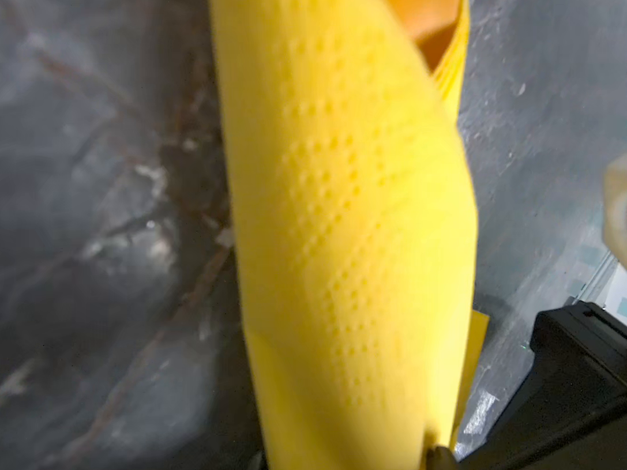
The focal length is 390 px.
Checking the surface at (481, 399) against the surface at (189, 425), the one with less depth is the surface at (189, 425).
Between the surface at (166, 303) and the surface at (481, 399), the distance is 9.2 inches.
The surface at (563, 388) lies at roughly 4.6 inches from the camera.
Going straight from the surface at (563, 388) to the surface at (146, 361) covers 4.8 inches.
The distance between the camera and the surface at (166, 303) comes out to 2.5 inches.
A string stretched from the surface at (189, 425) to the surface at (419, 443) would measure 1.7 inches.
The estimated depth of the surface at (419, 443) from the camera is 2.9 inches.
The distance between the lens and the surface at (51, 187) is 1.9 inches.
